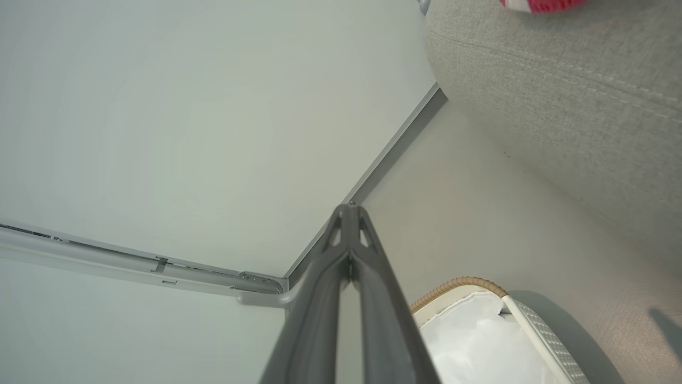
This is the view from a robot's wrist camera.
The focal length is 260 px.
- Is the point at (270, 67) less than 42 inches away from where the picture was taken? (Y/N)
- Y.
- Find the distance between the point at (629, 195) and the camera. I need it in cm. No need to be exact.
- Maybe 16 centimeters.
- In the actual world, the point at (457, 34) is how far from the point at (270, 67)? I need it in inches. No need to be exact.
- 16 inches
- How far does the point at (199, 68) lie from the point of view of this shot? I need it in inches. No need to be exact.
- Approximately 20 inches.
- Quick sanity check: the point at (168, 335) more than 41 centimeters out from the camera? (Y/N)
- Y.
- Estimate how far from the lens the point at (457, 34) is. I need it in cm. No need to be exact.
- Its depth is about 26 centimeters.
